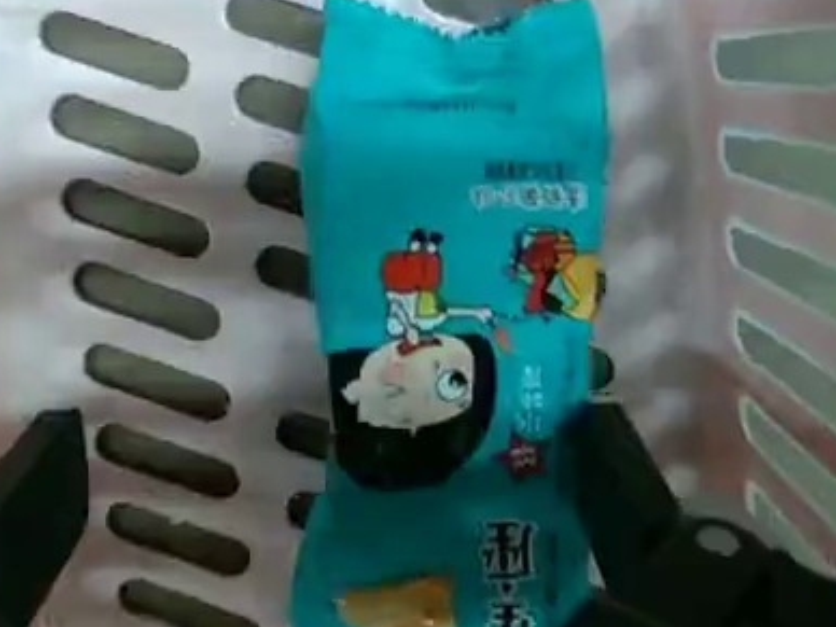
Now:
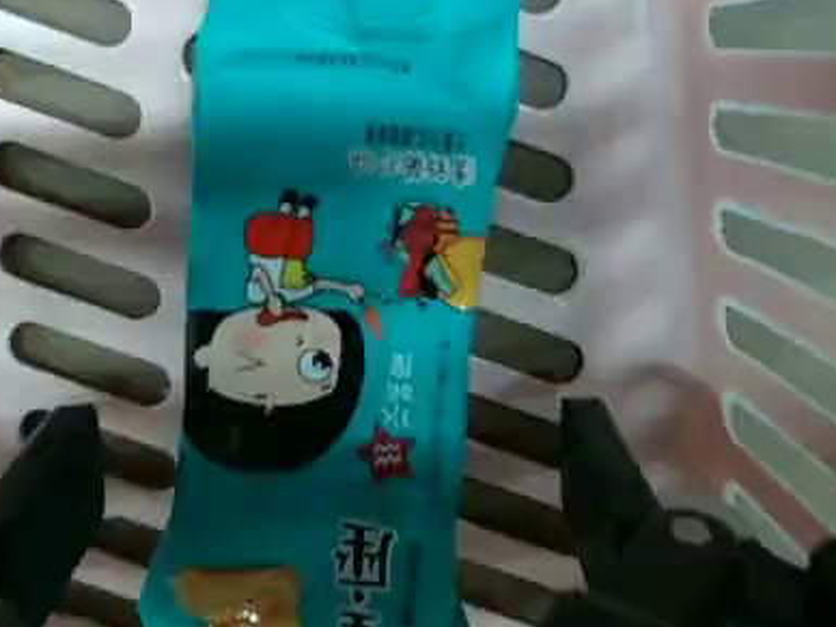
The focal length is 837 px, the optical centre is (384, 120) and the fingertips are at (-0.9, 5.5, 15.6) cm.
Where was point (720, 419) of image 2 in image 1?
[738, 419]
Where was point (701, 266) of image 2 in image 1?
[717, 278]
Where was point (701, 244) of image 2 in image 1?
[717, 259]
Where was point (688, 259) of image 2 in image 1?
[706, 273]
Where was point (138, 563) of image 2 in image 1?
[212, 569]
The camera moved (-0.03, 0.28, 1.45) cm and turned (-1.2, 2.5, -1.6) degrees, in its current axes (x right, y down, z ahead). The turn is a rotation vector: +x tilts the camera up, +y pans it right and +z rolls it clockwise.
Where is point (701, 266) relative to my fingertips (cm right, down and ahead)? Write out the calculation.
Same point in image 1: (717, 278)
Lens distortion: small
Without the rotation = (717, 278) rotated by (1.2, -2.5, 1.6) degrees = (670, 266)
Disparity in x = 670 - 701 = -31 px
Pixels from centre = 670 - 384 = 286 px
Depth = (focal length × move right - pixels from centre × move ahead) / disparity = (837 × (-0.03) - 286 × 1.45) / (-31) = (-25.11 - 414.7) / (-31) = -439.81 / (-31) = 14.2 cm
Right of the camera = (x - centre x) × depth / focal length = (701 - 384) × 14.2 / 837 = 5.4 cm
Down from the camera = (y - centre y) × depth / focal length = (266 - 120) × 14.2 / 837 = 2.5 cm
Offset = (right, down, depth) - fingertips = (5.4, 2.5, 14.2) - (-0.9, 5.5, 15.6) = (6.3, -3.0, -1.4) cm
Between the fingers? no
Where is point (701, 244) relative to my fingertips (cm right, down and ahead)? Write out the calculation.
Same point in image 1: (717, 259)
Lens distortion: small
Without the rotation = (717, 259) rotated by (1.2, -2.5, 1.6) degrees = (671, 248)
Disparity in x = 671 - 701 = -30 px
Pixels from centre = 671 - 384 = 287 px
Depth = (focal length × move right - pixels from centre × move ahead) / disparity = (837 × (-0.03) - 287 × 1.45) / (-30) = (-25.11 - 416.15) / (-30) = -441.26 / (-30) = 14.7 cm
Right of the camera = (x - centre x) × depth / focal length = (701 - 384) × 14.7 / 837 = 5.6 cm
Down from the camera = (y - centre y) × depth / focal length = (244 - 120) × 14.7 / 837 = 2.2 cm
Offset = (right, down, depth) - fingertips = (5.6, 2.2, 14.7) - (-0.9, 5.5, 15.6) = (6.5, -3.3, -0.9) cm
Between the fingers? no
